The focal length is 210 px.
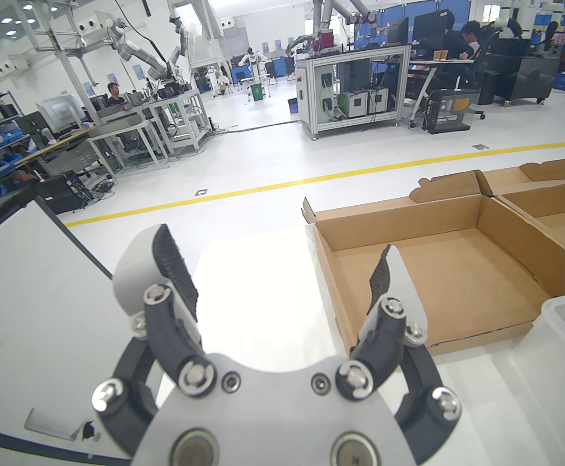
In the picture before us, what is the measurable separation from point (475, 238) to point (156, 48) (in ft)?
14.45

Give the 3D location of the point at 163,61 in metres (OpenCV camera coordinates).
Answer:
(-1.670, -2.613, 2.981)

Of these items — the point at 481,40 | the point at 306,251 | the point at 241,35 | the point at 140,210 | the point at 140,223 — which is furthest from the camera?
the point at 241,35

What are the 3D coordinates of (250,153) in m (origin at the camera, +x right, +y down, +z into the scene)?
(-0.336, -1.140, 2.912)

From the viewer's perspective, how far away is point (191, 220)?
1933 mm

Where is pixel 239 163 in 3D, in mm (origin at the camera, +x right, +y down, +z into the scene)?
(-467, -954, 2749)

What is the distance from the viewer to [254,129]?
12.506ft

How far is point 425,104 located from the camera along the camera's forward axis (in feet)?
8.38

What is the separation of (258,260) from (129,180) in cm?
350.7

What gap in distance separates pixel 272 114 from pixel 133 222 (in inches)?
135.11

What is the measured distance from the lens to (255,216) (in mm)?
1811

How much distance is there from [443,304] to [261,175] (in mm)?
2248

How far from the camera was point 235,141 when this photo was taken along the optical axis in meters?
3.47

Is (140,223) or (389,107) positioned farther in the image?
(389,107)

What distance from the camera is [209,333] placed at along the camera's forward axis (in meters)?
0.32

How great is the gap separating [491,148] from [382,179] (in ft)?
4.31

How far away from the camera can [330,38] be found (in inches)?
96.82

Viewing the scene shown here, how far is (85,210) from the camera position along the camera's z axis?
2.56 metres

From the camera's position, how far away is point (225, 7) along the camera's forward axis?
4507 millimetres

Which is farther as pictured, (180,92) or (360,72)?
(180,92)

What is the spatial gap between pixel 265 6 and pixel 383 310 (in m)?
6.56

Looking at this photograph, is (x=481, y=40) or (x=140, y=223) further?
(x=481, y=40)

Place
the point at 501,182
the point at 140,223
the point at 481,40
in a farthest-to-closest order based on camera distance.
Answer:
the point at 481,40 > the point at 140,223 > the point at 501,182
